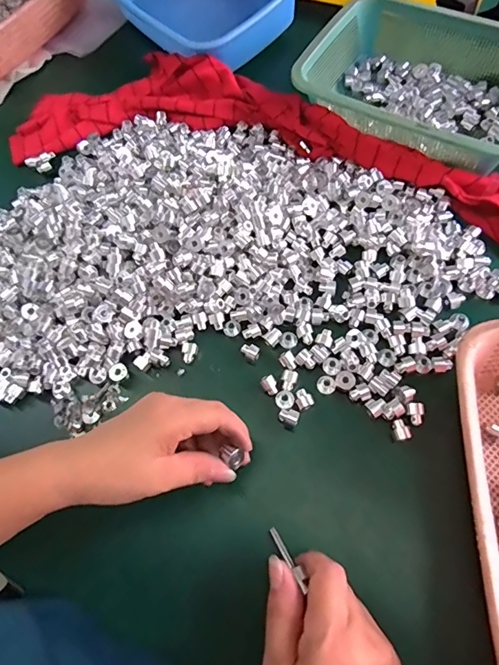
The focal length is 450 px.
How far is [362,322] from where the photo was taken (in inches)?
17.00

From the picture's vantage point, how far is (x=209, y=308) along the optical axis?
44.6cm

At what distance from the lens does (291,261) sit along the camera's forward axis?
0.453 meters

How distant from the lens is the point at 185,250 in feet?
1.473

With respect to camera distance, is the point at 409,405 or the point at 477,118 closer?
the point at 409,405

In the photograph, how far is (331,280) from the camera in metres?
0.451

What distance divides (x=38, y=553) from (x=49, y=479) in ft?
0.259

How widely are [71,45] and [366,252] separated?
22.43 inches

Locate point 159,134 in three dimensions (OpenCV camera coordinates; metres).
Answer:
(-0.115, -0.252, 0.552)

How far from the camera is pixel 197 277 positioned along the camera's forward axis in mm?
451

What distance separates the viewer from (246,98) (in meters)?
0.535

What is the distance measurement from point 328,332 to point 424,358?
90mm

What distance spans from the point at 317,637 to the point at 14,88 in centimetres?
73.2

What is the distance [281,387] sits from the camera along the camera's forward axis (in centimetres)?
41.5

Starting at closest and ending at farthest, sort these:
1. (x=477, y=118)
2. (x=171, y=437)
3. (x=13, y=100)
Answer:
(x=171, y=437)
(x=477, y=118)
(x=13, y=100)

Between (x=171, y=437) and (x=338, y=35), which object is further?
(x=338, y=35)

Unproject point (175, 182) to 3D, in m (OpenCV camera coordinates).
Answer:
(-0.081, -0.164, 0.477)

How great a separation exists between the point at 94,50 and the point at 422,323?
0.637 metres

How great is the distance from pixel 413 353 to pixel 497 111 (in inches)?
12.85

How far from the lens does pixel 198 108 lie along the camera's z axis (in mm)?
539

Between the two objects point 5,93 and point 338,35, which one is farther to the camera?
point 5,93

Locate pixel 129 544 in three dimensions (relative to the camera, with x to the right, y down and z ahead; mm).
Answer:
(-97, 172, 383)

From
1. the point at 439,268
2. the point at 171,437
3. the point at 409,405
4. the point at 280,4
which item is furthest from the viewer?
the point at 280,4
